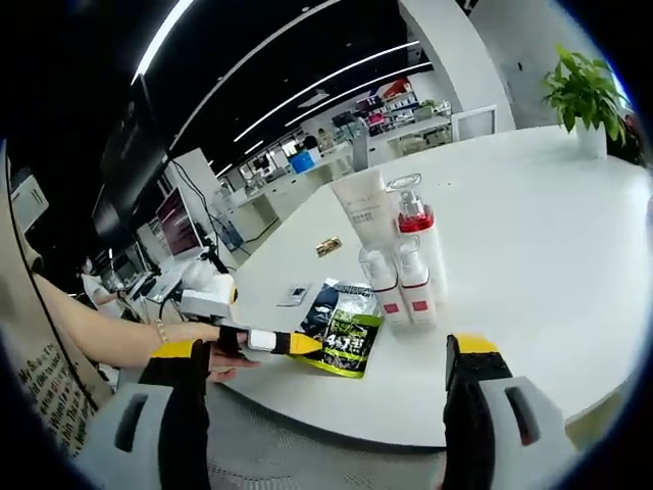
what depth is the spot at (x=469, y=233) at
Answer in a sentence.
In this image, the depth of the spot at (x=469, y=233) is roughly 32.1 centimetres.
Is the spot at (x=305, y=414) or is the spot at (x=241, y=209) the farther one from the camera? Answer in a sentence.
Of the two, the spot at (x=305, y=414) and the spot at (x=241, y=209), the farther is the spot at (x=241, y=209).
How much distance lies between the spot at (x=280, y=390) and the spot at (x=241, y=209), point to point? Answer in a sentence.
distance from the spot at (x=280, y=390) to the spot at (x=241, y=209) is roughly 374.2 centimetres
As seen in the photo, which lies farther from the camera: the spot at (x=280, y=390) or the spot at (x=192, y=204)? Answer in a sentence.
When the spot at (x=280, y=390) and the spot at (x=192, y=204) are compared by camera distance, the farther is the spot at (x=192, y=204).
